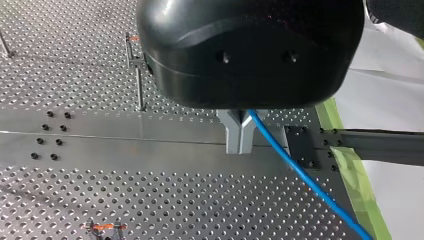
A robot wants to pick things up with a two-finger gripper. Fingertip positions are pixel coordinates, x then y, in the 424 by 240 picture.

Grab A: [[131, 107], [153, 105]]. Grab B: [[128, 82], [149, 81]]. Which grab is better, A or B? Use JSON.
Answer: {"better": "B", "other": "misses"}

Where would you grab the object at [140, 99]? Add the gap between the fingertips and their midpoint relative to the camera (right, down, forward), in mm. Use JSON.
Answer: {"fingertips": [[131, 87], [146, 87]], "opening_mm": 29, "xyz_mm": [-148, -82, 592]}

